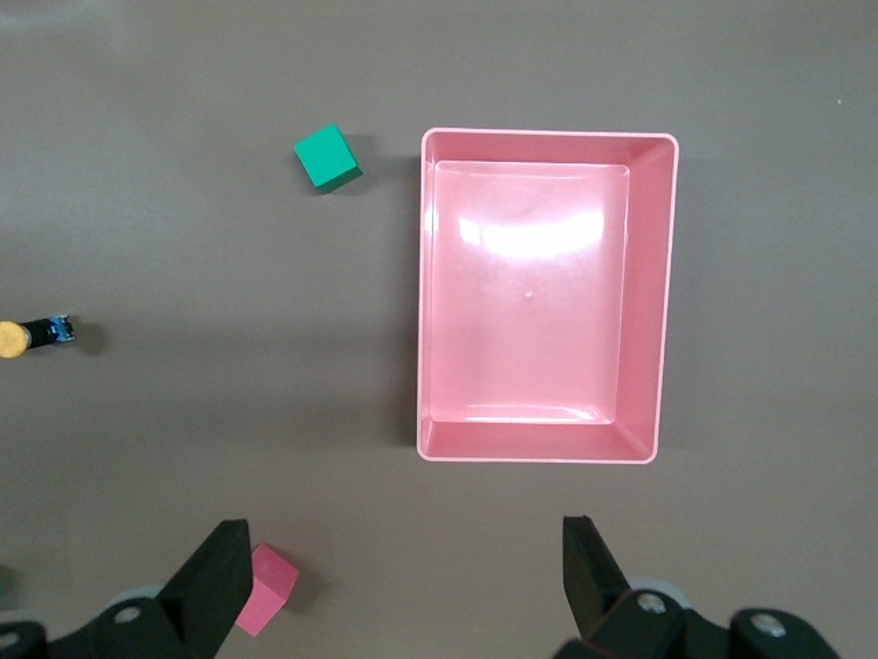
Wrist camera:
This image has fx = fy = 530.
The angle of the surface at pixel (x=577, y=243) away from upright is 90 deg.
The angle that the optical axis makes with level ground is 83 deg.
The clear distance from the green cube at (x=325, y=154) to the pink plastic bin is 6.5 cm.
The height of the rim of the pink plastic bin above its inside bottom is 9.0 cm.
